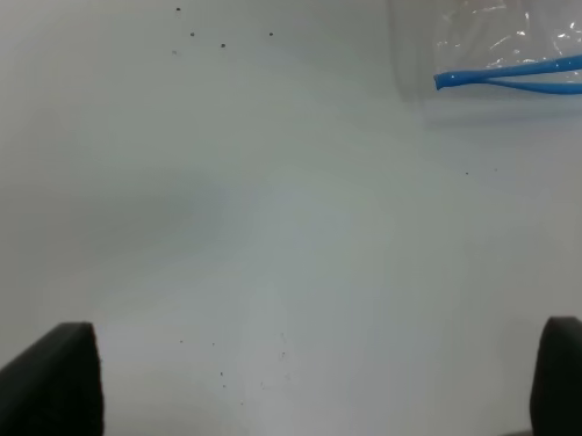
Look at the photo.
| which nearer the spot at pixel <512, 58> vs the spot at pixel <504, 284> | The spot at pixel <504, 284>. |
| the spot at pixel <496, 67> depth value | 16.0 inches. |
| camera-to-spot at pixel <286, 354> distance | 13.0 inches. |
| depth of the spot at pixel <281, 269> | 13.7 inches. |
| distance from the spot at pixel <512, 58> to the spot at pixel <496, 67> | 0.5 inches. |
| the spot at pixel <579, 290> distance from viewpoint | 13.5 inches. |
